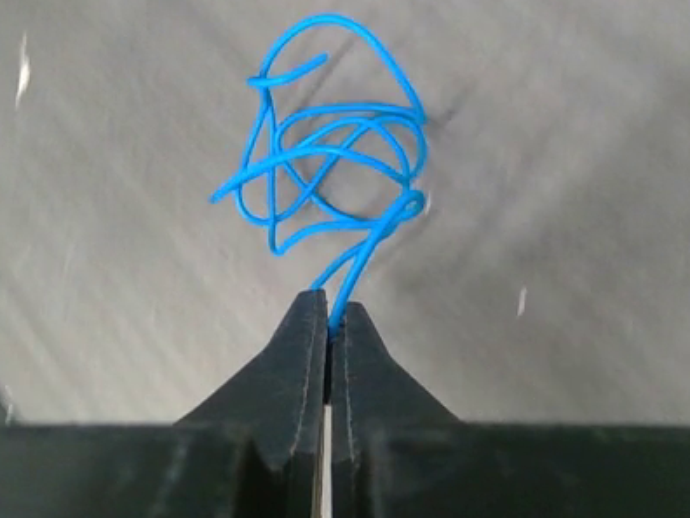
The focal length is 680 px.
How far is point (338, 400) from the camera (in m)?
0.09
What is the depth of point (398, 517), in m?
0.03
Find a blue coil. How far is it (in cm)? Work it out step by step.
Pixel: (330, 143)
Edge pixels: (268, 238), (394, 61)
Apparent size = sqrt((394 - 268)^2 + (238 - 61)^2) = 217 px
Physical size ≈ 6.1 cm
Distance = focal length * physical size / apparent size = 680 * 6.1 / 217 = 19.1 cm
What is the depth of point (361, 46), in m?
0.18
